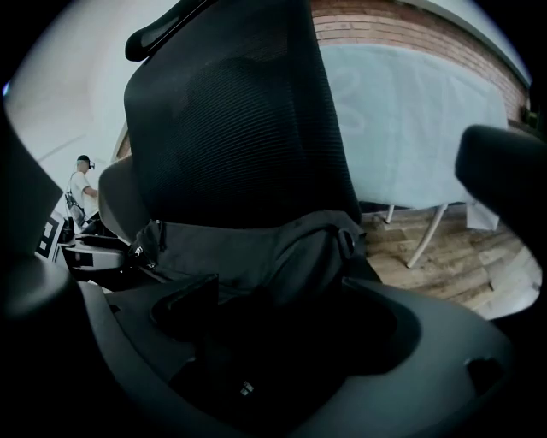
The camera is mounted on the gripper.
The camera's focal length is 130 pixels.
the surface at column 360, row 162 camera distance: 17.0 cm
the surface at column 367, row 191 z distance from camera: 19.2 cm
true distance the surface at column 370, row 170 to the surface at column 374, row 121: 7.6 cm
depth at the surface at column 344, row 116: 14.2 cm
